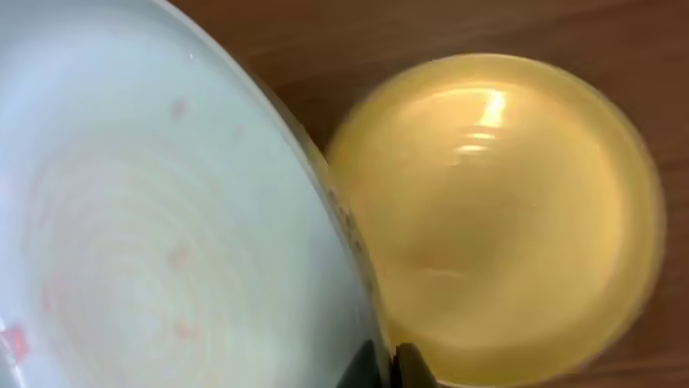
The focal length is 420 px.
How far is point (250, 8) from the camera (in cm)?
27.1
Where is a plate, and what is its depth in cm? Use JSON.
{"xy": [492, 172], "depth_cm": 24.5}
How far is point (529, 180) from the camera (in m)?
0.241
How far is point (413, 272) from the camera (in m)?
0.259
